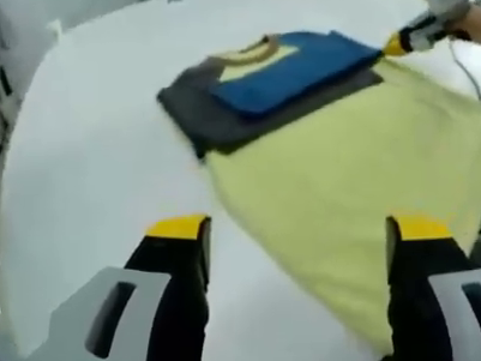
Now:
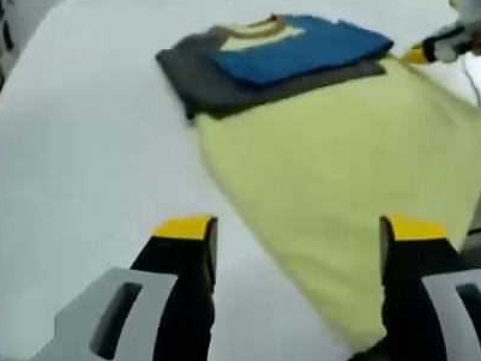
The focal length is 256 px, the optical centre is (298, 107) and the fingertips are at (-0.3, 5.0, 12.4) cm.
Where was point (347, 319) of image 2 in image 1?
[366, 327]
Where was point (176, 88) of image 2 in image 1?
[182, 127]
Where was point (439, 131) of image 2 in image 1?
[441, 133]
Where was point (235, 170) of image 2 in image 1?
[250, 203]
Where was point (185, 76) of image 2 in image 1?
[188, 113]
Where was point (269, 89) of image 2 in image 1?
[271, 115]
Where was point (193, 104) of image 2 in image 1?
[201, 143]
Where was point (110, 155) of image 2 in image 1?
[128, 203]
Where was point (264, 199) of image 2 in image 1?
[279, 227]
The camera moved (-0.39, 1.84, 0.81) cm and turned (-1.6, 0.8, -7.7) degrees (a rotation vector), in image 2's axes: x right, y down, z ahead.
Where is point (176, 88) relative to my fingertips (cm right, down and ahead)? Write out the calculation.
Match in image 1: (182, 127)
Lens distortion: too large to triangulate
Depth: about 26.2 cm
Right of the camera: about -13.5 cm
Down from the camera: about -2.1 cm
Offset = (right, down, depth) - fingertips = (-13.5, -2.1, 26.2) - (-0.3, 5.0, 12.4) = (-13.2, -7.1, 13.8) cm
Between the fingers? no
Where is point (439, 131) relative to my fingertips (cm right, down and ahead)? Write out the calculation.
Match in image 1: (441, 133)
Lens distortion: too large to triangulate
Depth: about 28.4 cm
Right of the camera: about 17.7 cm
Down from the camera: about 3.0 cm
Offset = (right, down, depth) - fingertips = (17.7, 3.0, 28.4) - (-0.3, 5.0, 12.4) = (18.0, -2.0, 16.0) cm
Between the fingers? no
